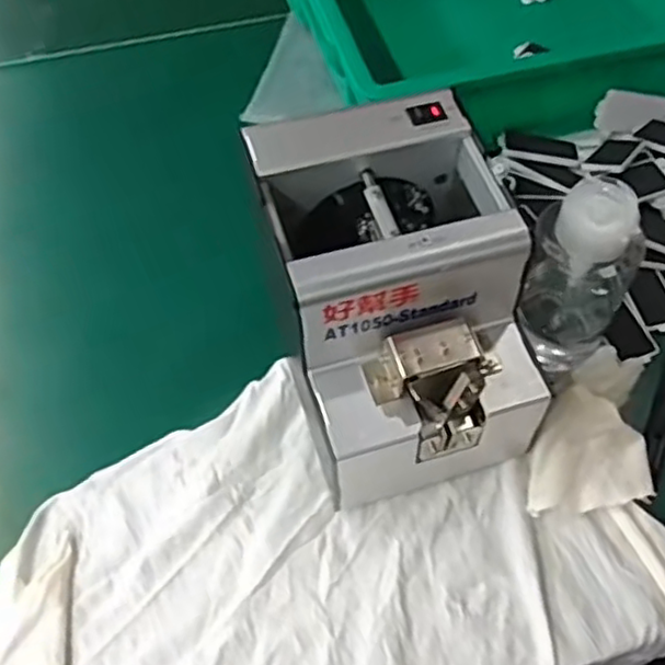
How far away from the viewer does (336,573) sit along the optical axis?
0.417m

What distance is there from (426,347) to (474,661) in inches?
6.84

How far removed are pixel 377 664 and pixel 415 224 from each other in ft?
0.863

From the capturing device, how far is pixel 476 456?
17.76 inches

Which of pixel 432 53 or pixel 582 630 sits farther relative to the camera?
pixel 432 53

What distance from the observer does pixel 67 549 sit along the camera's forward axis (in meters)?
0.426

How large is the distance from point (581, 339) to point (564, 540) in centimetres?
14.0

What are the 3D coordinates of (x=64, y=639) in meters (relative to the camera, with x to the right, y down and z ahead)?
(-0.144, 0.165, 0.398)

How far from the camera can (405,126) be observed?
41.0 cm

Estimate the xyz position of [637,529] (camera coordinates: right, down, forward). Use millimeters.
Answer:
(179, 116, 414)

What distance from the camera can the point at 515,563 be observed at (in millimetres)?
413

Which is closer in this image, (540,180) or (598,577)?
(598,577)

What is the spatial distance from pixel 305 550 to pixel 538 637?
141mm

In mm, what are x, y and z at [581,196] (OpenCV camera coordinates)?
(132, -72, 385)

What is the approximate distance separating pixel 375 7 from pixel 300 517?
48.1 cm

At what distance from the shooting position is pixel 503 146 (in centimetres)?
55.9

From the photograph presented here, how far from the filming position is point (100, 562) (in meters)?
0.424

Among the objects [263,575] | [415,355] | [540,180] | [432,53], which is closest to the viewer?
[415,355]

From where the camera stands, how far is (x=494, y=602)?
40.3 centimetres

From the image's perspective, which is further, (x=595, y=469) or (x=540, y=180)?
(x=540, y=180)

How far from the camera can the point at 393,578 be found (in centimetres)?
41.1

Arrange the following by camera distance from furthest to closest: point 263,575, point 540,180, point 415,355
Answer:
point 540,180 → point 263,575 → point 415,355

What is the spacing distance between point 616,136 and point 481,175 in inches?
9.21
